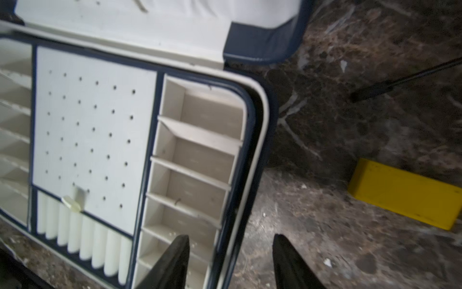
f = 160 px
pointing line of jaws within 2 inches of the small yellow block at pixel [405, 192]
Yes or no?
No.
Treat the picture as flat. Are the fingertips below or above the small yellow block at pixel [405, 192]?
The fingertips appear below the small yellow block at pixel [405, 192] in the picture.
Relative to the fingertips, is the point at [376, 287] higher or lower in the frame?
The point at [376, 287] is lower in the frame.
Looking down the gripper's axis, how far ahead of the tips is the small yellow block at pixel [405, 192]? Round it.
Around 1 inch.
